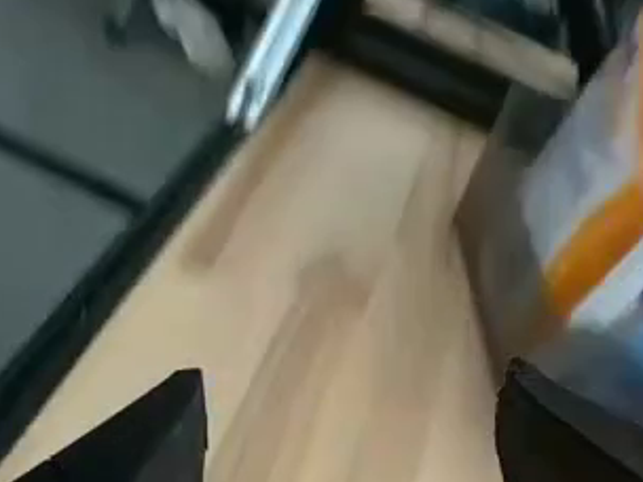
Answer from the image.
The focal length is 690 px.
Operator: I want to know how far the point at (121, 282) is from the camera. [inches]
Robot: Approximately 11 in
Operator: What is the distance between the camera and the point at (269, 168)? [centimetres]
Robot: Approximately 38 cm
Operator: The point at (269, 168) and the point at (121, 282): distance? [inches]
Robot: Approximately 5 in
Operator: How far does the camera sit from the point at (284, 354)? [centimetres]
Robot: Approximately 29 cm
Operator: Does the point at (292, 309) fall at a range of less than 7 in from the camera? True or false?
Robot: False
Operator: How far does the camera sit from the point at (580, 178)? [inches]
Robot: Approximately 11 in
